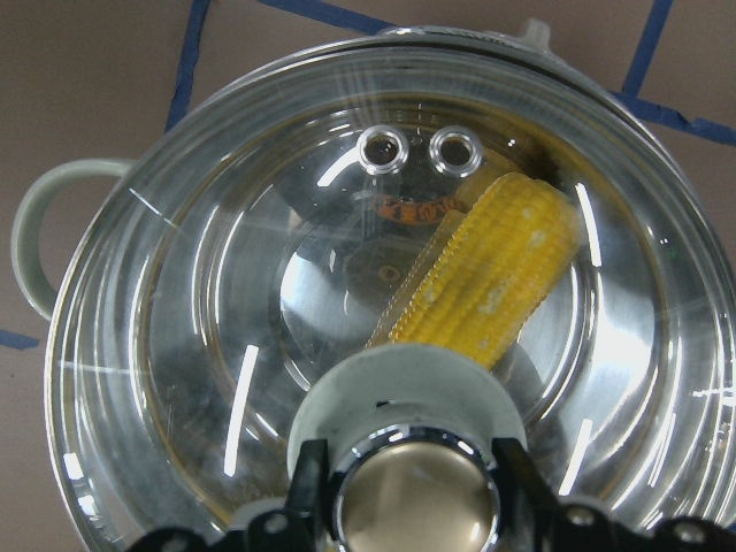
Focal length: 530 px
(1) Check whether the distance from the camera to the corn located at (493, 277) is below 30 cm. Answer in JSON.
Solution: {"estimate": true}
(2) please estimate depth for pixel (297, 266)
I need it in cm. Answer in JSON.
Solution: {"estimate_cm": 27.2}
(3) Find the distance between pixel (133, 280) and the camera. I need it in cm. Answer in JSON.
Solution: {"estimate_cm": 20.0}
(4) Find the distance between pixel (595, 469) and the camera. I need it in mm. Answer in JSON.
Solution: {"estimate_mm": 230}
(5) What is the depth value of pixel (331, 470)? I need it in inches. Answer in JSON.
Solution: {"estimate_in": 5.5}
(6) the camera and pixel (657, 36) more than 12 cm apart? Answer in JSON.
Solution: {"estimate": true}
